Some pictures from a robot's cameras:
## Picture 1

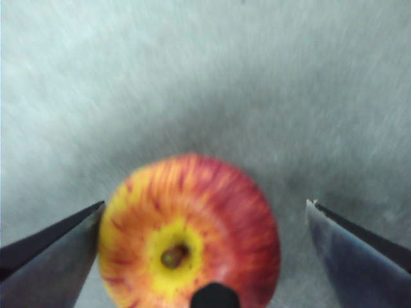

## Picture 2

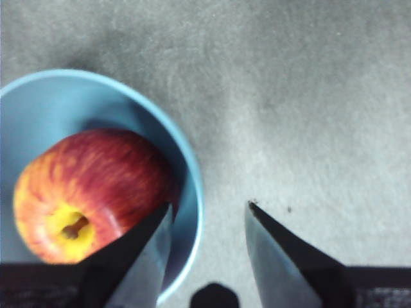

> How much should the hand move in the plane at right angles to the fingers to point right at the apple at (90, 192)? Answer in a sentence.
The move is 4.9 cm to the left and 1.5 cm up.
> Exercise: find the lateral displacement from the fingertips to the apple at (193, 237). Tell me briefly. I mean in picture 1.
Roughly 0.6 cm to the left.
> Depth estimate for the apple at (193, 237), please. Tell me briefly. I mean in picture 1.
Somewhere near 9.9 cm.
